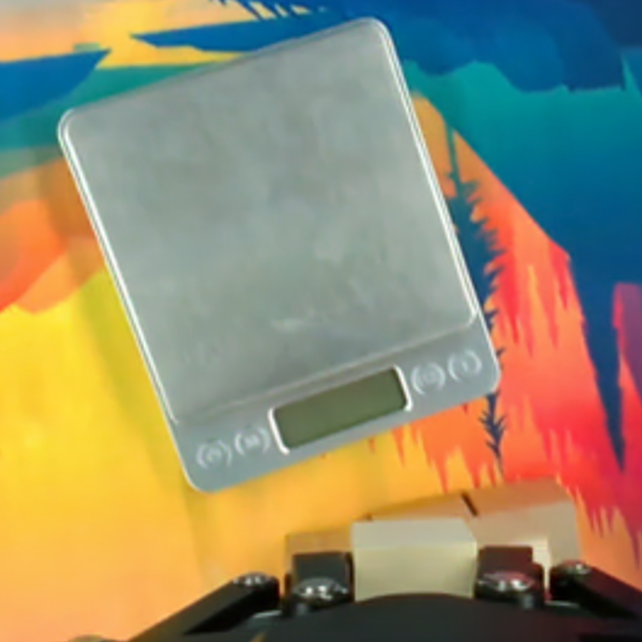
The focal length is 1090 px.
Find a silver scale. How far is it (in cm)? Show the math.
Location: (251, 166)
Edges: (218, 67), (344, 443)
Size in the image = sqrt((344 - 218)^2 + (443 - 67)^2) = 397 px
Real size: about 12.5 cm
Distance from the camera = focal length * real size / size in the image = 1090 * 12.5 / 397 = 34.3 cm
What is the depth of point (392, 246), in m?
0.347
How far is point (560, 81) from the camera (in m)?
0.363
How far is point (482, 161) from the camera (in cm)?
36.2
